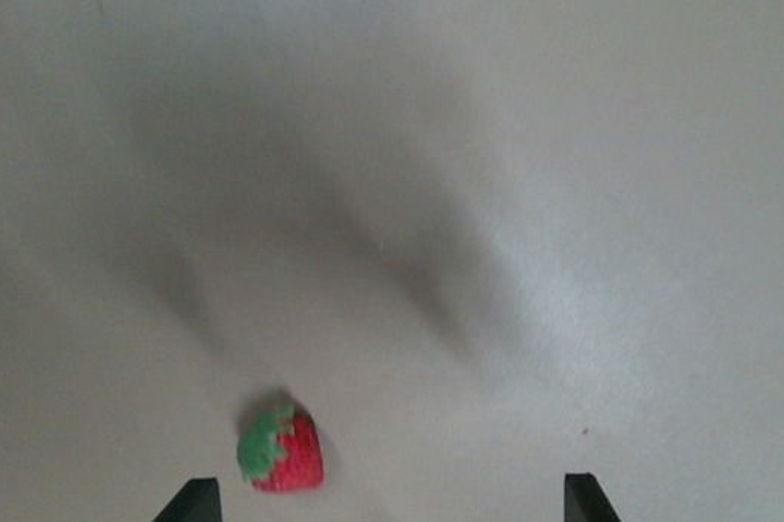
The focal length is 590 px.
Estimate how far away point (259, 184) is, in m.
0.219
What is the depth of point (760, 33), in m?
0.213
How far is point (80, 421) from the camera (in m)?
0.234
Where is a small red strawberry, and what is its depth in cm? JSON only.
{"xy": [280, 454], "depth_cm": 21.4}
